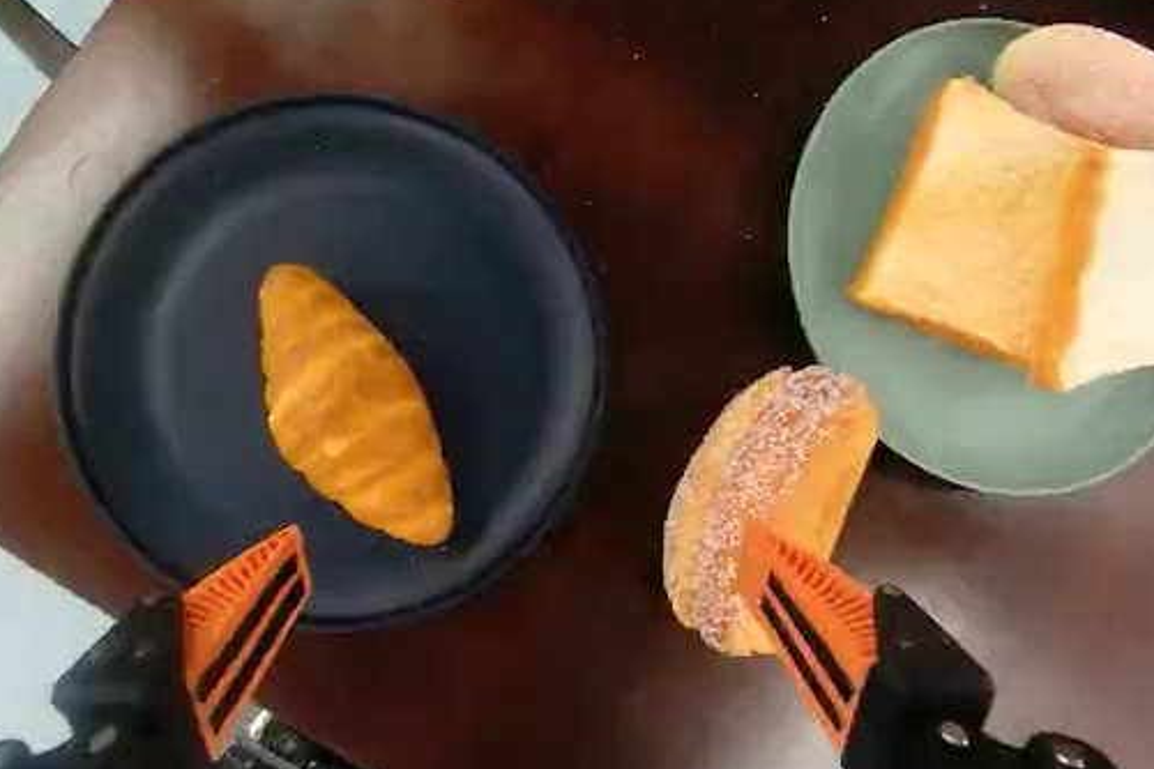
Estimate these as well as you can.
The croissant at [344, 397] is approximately 6.6 cm in width.
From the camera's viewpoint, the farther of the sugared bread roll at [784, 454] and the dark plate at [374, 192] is the dark plate.
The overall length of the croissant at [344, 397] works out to 12.0 cm.
